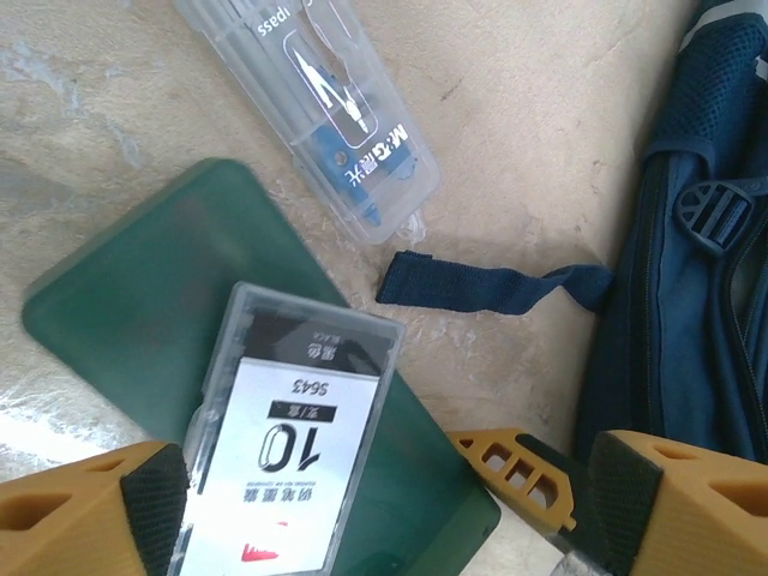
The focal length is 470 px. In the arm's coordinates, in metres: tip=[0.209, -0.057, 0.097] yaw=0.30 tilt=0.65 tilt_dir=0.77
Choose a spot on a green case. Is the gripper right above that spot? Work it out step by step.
Green case: at (156, 312)
Spot straight below the gripper: (286, 379)
Error right in the image ≈ -0.030 m
Error up in the image ≈ 0.020 m
Image right, in the arm's axes = (cos(yaw), sin(yaw)) = (cos(0.30), sin(0.30)) = (0.955, 0.296)
Image up, in the arm's axes = (-sin(yaw), cos(yaw)) = (-0.296, 0.955)
Move = error right × image right + error up × image up = -0.030 × (0.955, 0.296) + 0.020 × (-0.296, 0.955) = (-0.035, 0.010) m
New position = tip + move = (0.209, -0.057) + (-0.035, 0.010) = (0.174, -0.047) m
Distance to move = √((-0.035)² + 0.010²) = 0.036 m
Lined up (within 0.02 m)? 0.036 ≥ 0.02, so no
